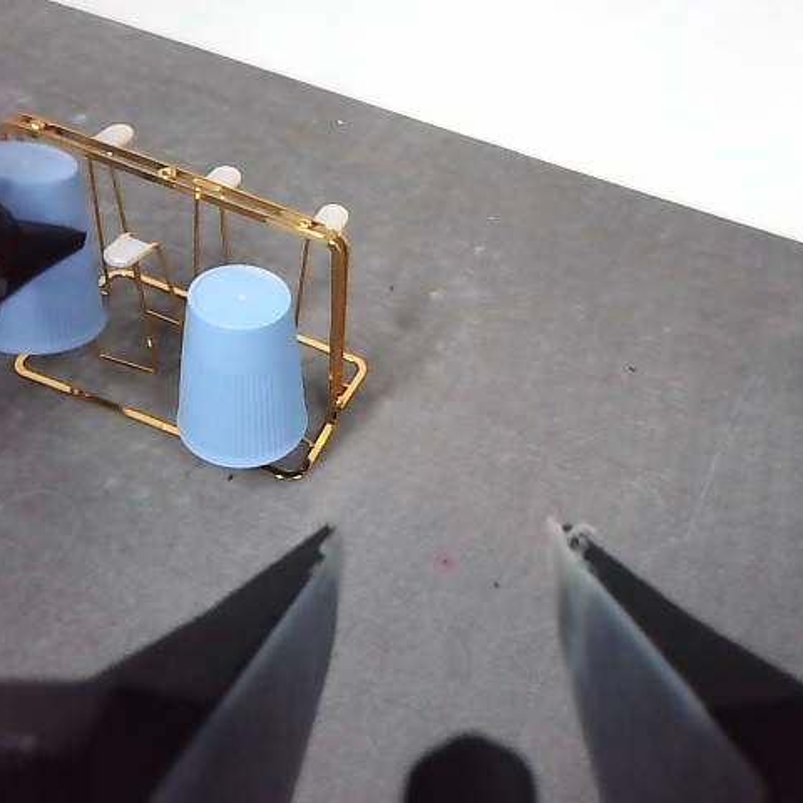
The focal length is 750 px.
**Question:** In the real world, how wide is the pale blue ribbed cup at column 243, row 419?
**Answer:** 2.6 inches.

